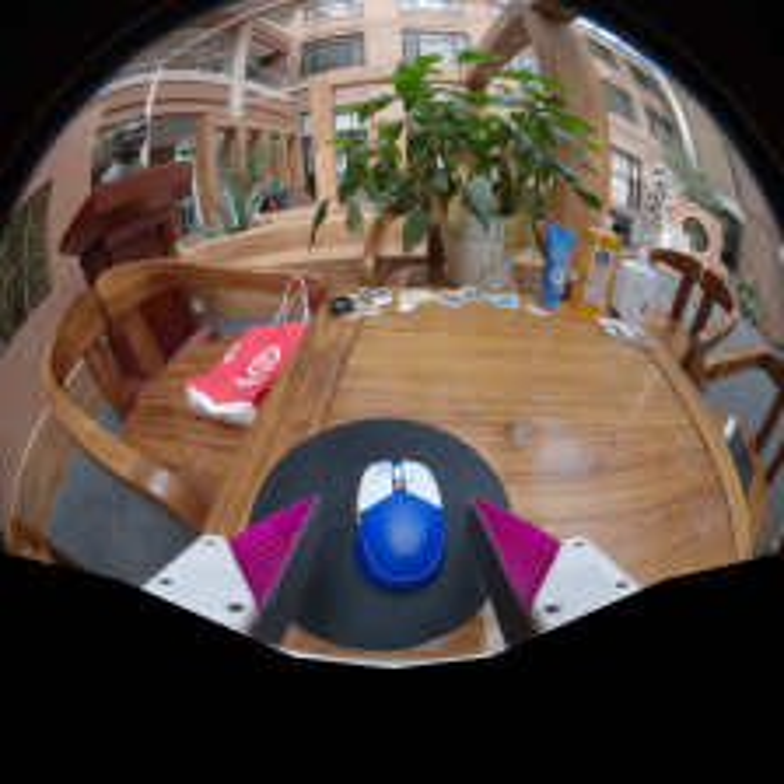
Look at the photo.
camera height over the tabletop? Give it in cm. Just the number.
22.6
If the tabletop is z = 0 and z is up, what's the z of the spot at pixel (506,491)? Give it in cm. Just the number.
0.0
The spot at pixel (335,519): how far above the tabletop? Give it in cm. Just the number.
0.0
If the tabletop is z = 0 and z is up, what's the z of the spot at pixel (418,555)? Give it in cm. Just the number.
3.2
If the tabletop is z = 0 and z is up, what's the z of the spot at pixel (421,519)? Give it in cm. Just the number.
3.8
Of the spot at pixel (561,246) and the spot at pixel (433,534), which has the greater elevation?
spot at pixel (561,246)
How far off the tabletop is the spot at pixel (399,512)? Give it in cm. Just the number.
3.9
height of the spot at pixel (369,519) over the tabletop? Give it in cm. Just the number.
3.6
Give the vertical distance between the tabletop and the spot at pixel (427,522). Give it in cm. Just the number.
3.7
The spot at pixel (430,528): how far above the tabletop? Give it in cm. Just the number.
3.5
